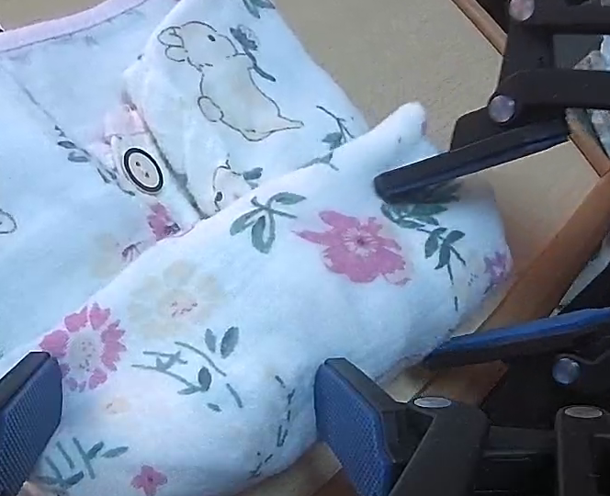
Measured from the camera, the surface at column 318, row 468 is 18.4 cm away.
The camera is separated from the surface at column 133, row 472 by 13.5 cm.
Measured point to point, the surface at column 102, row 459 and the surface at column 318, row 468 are 6.9 cm apart.
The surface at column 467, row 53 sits 31.2 cm from the camera.
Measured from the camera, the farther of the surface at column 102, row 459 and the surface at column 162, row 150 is the surface at column 162, row 150.
